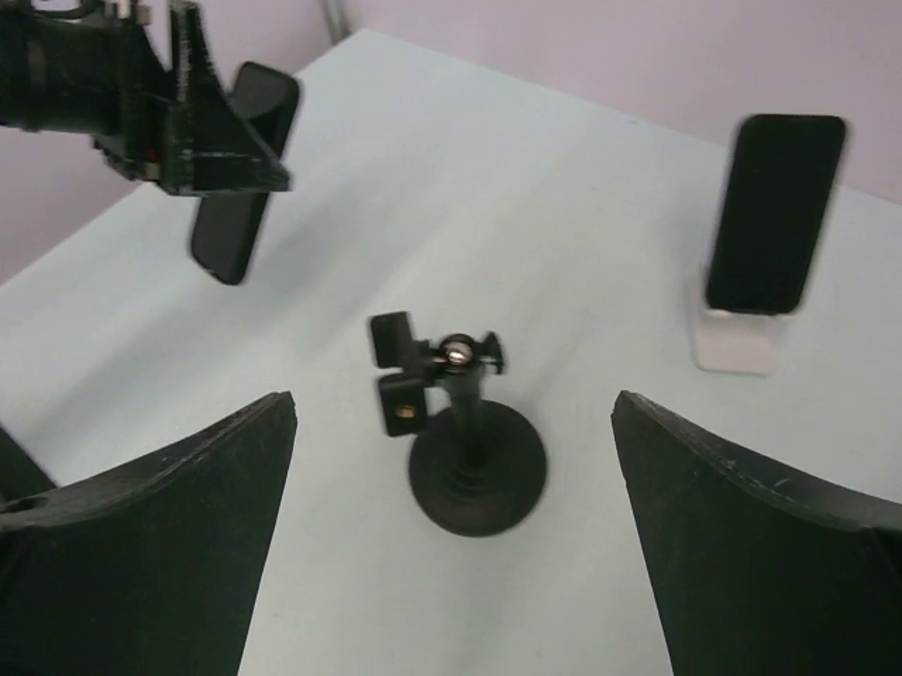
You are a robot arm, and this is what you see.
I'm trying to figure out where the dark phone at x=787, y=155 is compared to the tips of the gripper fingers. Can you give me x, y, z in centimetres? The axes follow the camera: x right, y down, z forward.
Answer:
(23.8, -15.1, 24.2)
